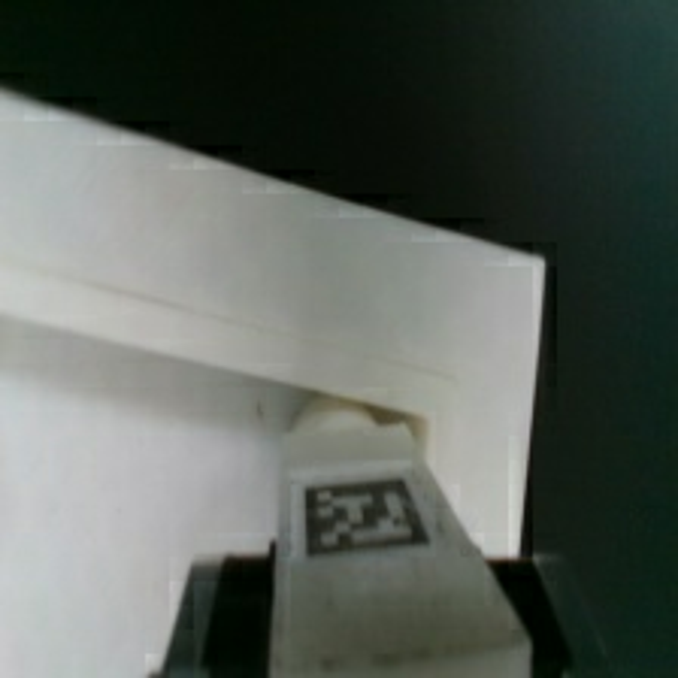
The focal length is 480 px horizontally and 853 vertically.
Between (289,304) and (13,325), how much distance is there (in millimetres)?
80

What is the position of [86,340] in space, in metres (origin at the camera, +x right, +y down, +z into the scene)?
(-0.072, 0.001, 0.133)

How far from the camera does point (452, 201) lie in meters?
0.144

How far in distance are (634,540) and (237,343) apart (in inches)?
5.21

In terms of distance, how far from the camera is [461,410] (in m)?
0.118

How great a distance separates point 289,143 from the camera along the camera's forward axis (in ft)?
0.455

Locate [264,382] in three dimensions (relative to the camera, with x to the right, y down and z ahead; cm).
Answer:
(-2.3, 0.8, 13.9)

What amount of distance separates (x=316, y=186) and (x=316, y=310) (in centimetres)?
3.5

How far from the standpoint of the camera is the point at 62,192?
106 millimetres

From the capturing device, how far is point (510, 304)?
0.386ft

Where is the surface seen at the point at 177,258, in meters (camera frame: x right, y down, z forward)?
(-0.038, -0.010, 0.109)

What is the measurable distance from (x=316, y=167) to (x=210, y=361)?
0.048m

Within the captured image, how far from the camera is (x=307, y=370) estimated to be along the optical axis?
0.373 feet

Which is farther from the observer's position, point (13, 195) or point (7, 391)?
point (7, 391)

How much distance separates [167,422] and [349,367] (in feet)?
0.188

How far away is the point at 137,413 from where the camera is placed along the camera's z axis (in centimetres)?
13.6

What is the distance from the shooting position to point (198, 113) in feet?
0.445

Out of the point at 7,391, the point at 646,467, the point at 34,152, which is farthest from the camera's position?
the point at 646,467

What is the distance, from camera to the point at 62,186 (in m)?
0.106

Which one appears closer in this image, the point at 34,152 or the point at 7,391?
the point at 34,152

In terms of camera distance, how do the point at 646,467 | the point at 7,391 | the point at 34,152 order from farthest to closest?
the point at 646,467
the point at 7,391
the point at 34,152

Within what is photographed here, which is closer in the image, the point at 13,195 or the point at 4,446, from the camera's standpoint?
the point at 13,195
